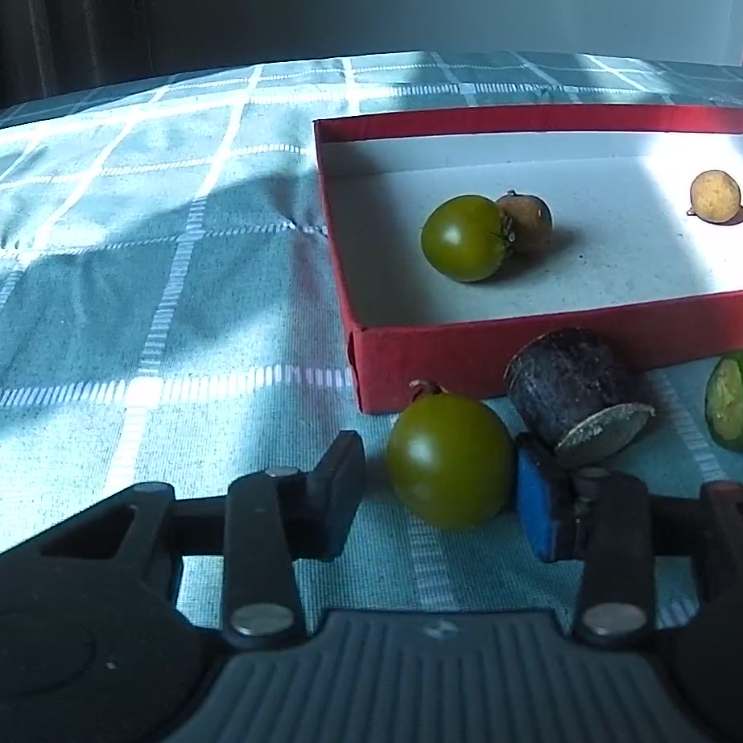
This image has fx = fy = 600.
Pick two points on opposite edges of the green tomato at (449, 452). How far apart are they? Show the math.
Actual span ≈ 3.3 cm
Edges: (446, 393), (455, 528)
Span in pixels = √((455 − 446)² + (528 − 393)²) = 135 px
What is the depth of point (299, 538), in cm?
9.8
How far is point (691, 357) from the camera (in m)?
0.204
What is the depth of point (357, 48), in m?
1.102
